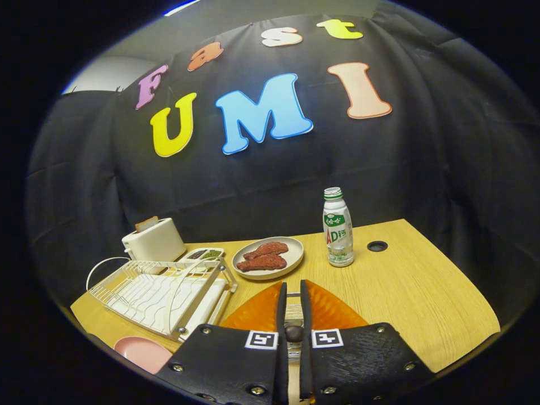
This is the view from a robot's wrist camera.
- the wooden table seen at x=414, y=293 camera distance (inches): 10
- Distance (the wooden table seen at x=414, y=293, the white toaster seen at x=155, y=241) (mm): 718
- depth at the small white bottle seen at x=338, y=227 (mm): 359
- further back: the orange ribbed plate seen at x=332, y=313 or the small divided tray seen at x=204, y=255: small divided tray
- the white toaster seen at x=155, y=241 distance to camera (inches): 19
